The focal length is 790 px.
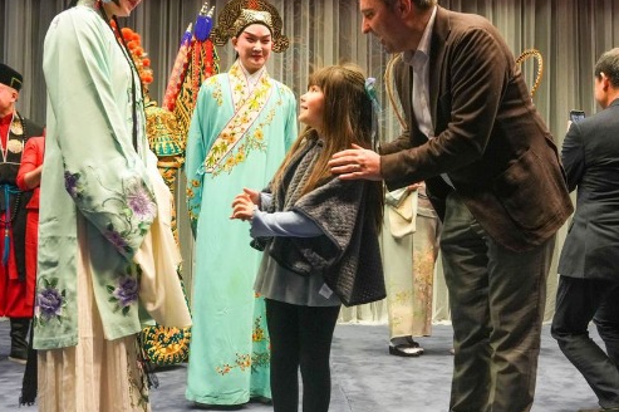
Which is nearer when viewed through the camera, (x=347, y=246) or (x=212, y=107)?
(x=347, y=246)

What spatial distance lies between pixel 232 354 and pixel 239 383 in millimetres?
110

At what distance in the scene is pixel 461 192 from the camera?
2.03m

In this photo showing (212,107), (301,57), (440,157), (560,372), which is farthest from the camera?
(301,57)

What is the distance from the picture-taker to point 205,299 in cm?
302

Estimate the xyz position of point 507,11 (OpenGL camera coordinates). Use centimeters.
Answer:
(154, 151, -617)

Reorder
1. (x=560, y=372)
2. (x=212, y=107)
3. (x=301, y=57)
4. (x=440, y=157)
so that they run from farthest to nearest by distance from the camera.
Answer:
1. (x=301, y=57)
2. (x=560, y=372)
3. (x=212, y=107)
4. (x=440, y=157)

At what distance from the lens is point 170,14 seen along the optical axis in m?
5.96

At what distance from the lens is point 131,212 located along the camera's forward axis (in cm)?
195

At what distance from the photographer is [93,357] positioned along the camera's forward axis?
6.59 feet

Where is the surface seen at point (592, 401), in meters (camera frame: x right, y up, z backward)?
(1.13, -0.78, -3.20)

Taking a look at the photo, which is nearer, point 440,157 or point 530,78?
point 440,157

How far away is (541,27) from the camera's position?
624 centimetres

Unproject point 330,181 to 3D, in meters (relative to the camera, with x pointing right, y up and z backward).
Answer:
(0.05, 0.06, -2.03)

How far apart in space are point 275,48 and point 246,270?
3.38 ft

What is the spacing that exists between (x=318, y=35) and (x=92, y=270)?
431 cm

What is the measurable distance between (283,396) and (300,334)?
0.19 metres

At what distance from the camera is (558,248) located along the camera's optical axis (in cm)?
616

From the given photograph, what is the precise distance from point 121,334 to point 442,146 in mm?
916

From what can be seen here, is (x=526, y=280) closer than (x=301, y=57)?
Yes

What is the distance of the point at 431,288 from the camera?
15.3ft

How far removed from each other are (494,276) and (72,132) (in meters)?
1.11

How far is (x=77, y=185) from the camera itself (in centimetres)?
190
